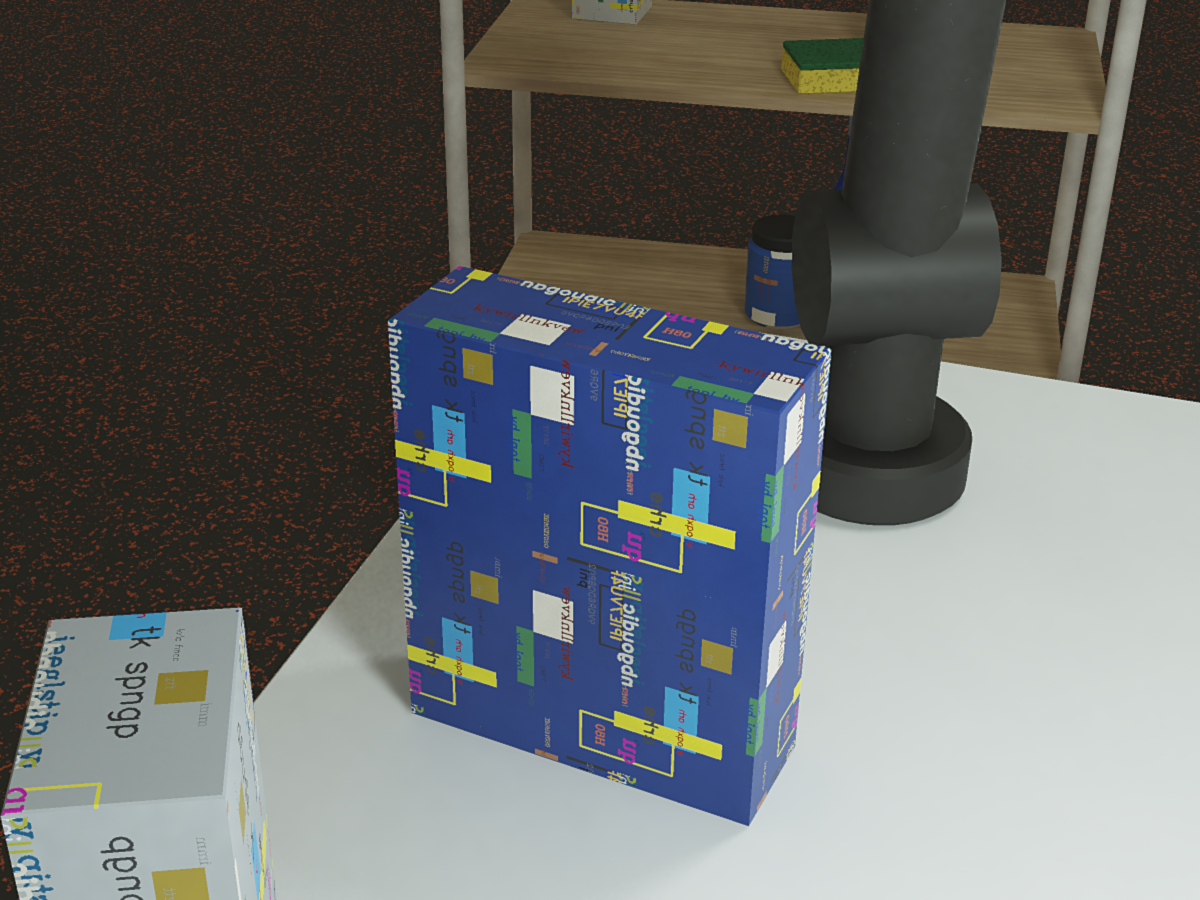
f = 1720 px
Prompt: How much distance separates the camera from pixel (789, 22)? Use metres. Format: JSON
Response: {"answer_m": 1.76}

Prompt: Compare the depth of pixel (1019, 34) and the box seen at (607, 532). Which is farther? Format: JSON
Response: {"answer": "pixel (1019, 34)"}

Prompt: If you stretched a string from the box seen at (607, 532) straight to pixel (1180, 348), how long would it be? Use metres. Format: JSON
Response: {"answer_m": 1.91}

Prompt: Pixel (556, 346) is it farther from camera than pixel (823, 479)? Format: JSON
Response: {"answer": false}

Prompt: Pixel (57, 400) — depth? Use metres. Format: JSON
Response: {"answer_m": 2.23}

